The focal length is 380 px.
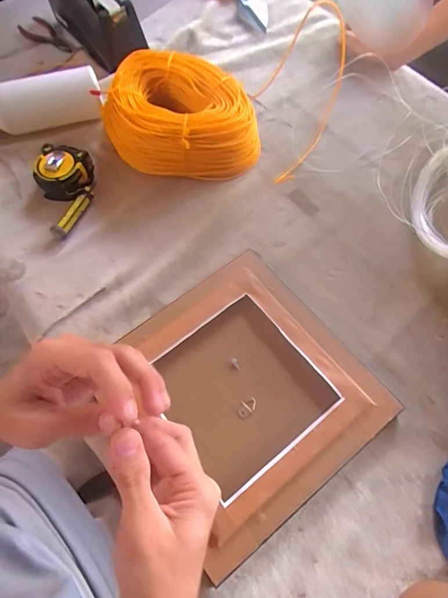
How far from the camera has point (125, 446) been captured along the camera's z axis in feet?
0.732

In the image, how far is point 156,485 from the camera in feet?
0.892

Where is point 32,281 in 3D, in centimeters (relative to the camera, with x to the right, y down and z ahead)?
(-24.5, -2.3, 48.2)

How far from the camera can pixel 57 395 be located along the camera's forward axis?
0.814 feet

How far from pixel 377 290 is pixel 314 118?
29.1cm

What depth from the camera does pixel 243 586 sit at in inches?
13.60

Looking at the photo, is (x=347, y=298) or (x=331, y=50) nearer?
(x=347, y=298)

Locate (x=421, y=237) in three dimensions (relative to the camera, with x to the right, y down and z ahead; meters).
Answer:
(0.247, -0.077, 0.472)

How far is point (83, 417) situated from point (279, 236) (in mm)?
353

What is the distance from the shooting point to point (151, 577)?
206 millimetres

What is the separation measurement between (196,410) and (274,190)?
0.317 metres

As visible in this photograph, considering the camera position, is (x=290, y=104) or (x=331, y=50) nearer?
(x=290, y=104)

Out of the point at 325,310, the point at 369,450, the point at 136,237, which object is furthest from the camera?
the point at 136,237

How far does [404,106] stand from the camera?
57.8cm

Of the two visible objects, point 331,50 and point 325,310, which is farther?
point 331,50

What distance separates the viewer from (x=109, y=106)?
1.677 ft

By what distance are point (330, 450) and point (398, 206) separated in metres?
0.336

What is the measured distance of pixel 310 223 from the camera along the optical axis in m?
0.510

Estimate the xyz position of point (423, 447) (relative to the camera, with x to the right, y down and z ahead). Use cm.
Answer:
(20.8, 15.5, 39.3)

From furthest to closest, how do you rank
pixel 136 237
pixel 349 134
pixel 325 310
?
1. pixel 349 134
2. pixel 136 237
3. pixel 325 310

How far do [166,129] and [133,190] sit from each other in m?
0.106

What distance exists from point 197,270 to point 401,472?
0.319m

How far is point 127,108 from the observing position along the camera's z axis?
0.493 m
